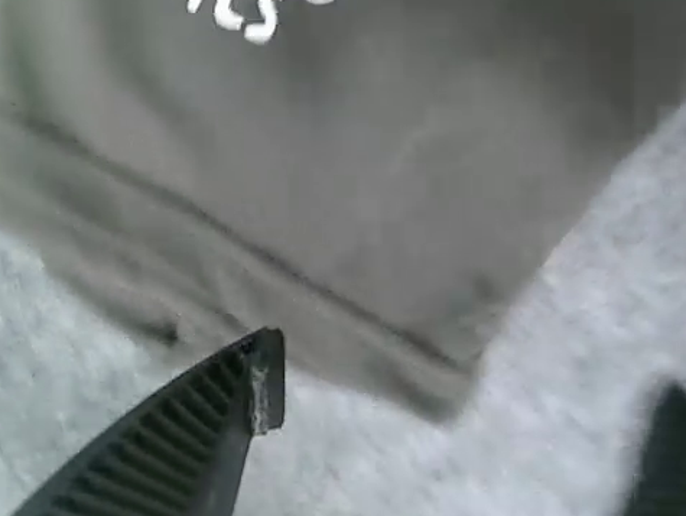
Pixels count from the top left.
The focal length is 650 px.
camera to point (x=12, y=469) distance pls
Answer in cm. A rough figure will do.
24 cm
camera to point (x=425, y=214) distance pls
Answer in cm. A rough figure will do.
19 cm
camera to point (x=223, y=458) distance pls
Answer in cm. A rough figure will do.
10 cm
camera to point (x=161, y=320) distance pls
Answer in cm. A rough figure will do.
21 cm
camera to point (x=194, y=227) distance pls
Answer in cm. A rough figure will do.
20 cm
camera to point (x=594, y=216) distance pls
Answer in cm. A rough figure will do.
19 cm
